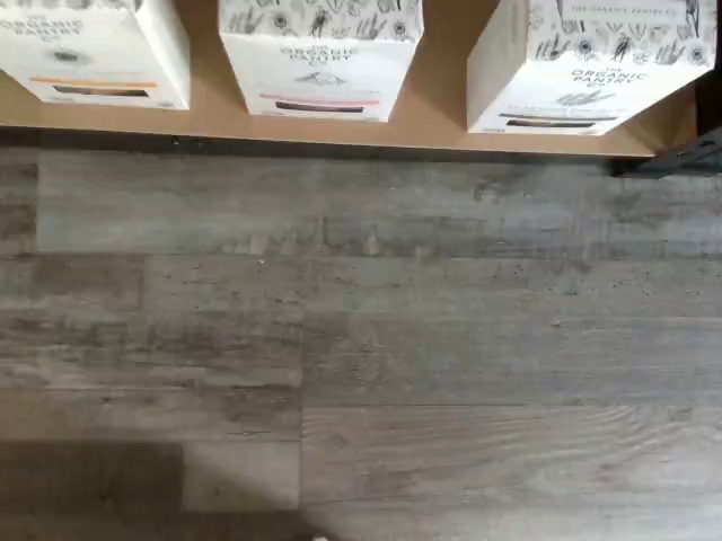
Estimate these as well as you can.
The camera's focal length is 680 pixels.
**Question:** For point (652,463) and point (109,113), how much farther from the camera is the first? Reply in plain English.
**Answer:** It's 99 millimeters farther away.

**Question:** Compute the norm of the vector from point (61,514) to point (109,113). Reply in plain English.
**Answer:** About 359 millimeters, straight-line.

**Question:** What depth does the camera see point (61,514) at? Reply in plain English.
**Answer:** It's about 618 millimeters away.

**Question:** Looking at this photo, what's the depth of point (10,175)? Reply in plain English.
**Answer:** I'd say 631 millimeters.

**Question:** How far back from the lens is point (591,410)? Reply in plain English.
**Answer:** About 665 millimeters.

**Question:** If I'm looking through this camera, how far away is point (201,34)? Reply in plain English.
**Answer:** 581 millimeters, roughly.

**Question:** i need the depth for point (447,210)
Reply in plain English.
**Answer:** Close to 665 millimeters.

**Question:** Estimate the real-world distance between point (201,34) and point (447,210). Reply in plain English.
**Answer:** My estimate is 273 millimeters.

